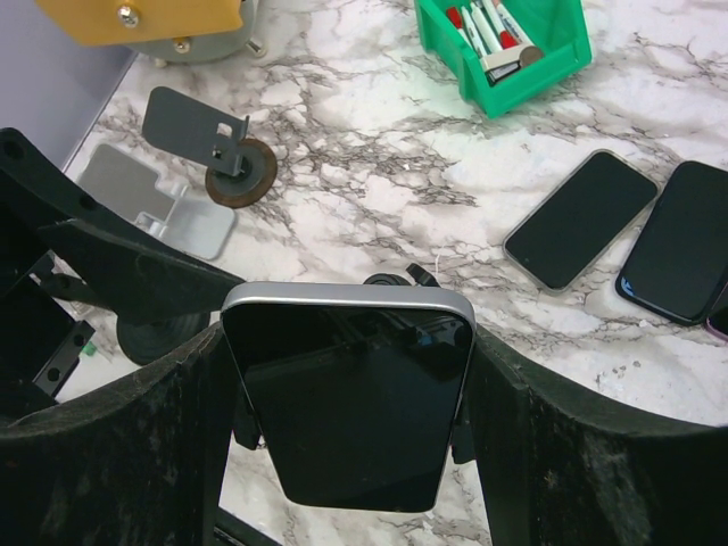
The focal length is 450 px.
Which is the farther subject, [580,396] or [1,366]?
[1,366]

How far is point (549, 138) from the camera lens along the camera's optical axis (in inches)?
18.42

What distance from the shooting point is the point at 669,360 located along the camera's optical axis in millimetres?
382

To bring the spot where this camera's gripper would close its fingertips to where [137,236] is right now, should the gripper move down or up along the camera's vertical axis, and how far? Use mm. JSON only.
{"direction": "up", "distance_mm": 37}

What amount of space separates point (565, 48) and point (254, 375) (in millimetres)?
466

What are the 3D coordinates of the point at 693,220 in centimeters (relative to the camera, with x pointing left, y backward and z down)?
(-29.7, -40.1, -5.1)

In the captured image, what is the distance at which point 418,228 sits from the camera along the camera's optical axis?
0.471 meters

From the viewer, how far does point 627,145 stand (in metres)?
0.447

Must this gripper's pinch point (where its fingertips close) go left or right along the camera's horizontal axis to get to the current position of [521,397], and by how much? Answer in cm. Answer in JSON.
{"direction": "right", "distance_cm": 3.6}

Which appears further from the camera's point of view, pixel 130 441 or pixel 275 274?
pixel 275 274

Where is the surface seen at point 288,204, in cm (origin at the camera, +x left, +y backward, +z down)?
(9.2, -51.7, -8.3)

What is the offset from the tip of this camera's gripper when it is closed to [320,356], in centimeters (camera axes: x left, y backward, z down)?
(0.8, 2.0, 0.4)

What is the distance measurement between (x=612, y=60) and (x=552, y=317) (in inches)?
11.67

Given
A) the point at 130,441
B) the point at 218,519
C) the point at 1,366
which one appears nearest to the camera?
the point at 130,441

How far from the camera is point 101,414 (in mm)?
74

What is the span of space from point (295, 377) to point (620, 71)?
51.3 cm

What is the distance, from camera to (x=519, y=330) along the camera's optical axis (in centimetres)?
41.7

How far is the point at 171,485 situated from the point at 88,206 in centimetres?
14.7

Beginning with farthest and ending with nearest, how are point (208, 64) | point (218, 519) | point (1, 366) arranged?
1. point (208, 64)
2. point (218, 519)
3. point (1, 366)

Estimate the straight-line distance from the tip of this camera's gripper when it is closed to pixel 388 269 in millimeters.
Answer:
318

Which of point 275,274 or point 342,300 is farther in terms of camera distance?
point 275,274

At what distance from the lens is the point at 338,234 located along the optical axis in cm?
49.0

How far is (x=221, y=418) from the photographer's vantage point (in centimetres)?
12.3

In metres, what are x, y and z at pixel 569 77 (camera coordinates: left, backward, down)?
(-0.221, -0.484, -0.218)

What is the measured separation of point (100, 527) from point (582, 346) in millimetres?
407

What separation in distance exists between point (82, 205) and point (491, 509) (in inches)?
7.68

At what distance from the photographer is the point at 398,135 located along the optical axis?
1.675ft
